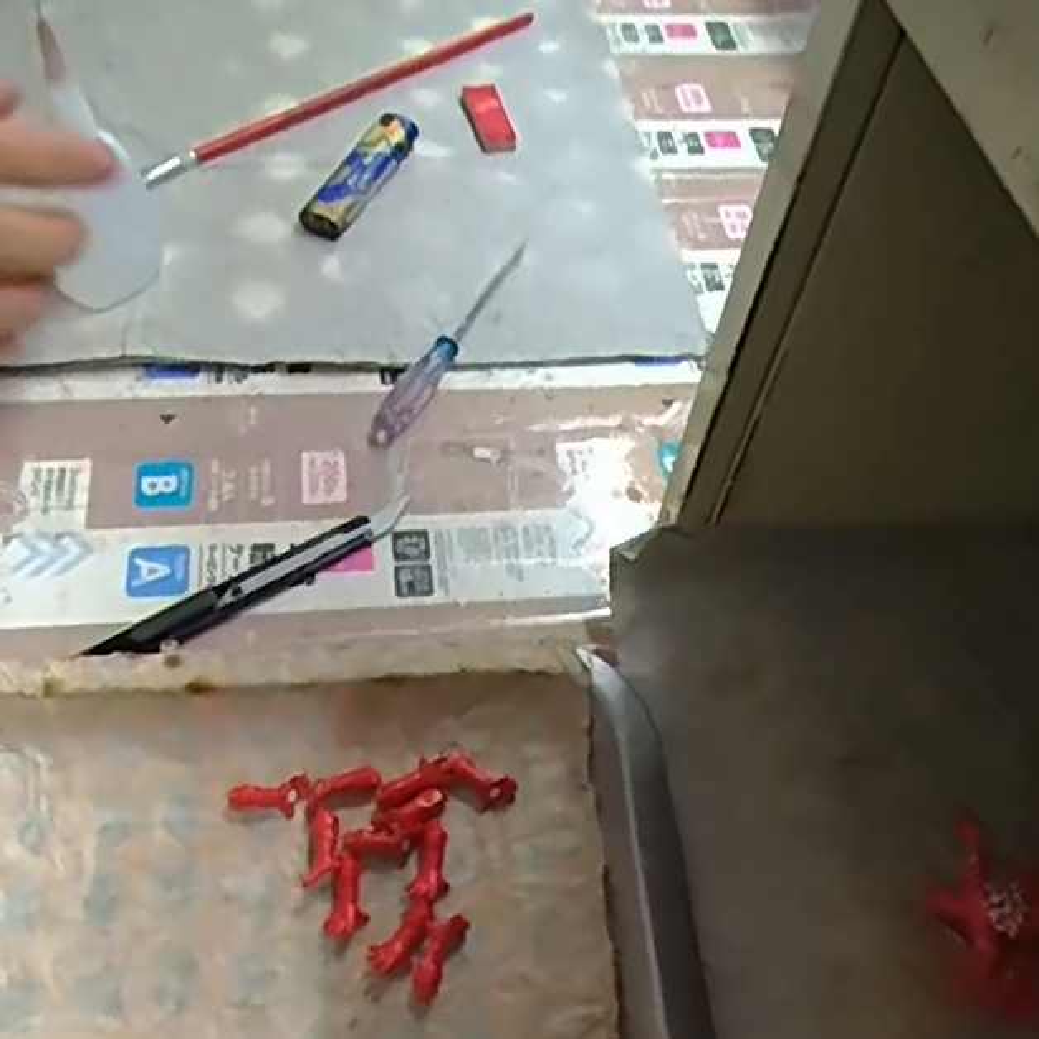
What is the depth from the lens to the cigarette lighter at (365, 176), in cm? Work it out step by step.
Edges: (408, 118), (312, 234)
Actual size across the view ≈ 6.9 cm
Size in the image = √((408 - 312)² + (234 - 118)²) = 151 px
Focal length ≈ 1070 px
Depth = focal length · actual size / size in the image = 1070 · 6.9 / 151 = 48.9 cm
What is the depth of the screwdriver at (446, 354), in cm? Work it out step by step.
Edges: (523, 244), (371, 447)
Actual size across the view ≈ 10.3 cm
Size in the image = √((523 - 371)² + (447 - 244)²) = 254 px
Depth = focal length · actual size / size in the image = 1070 · 10.3 / 254 = 43.4 cm
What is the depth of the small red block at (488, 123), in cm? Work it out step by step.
Edges: (474, 84), (503, 152)
Actual size across the view ≈ 3.7 cm
Size in the image = √((503 - 474)² + (152 - 84)²) = 74 px
Depth = focal length · actual size / size in the image = 1070 · 3.7 / 74 = 53.5 cm
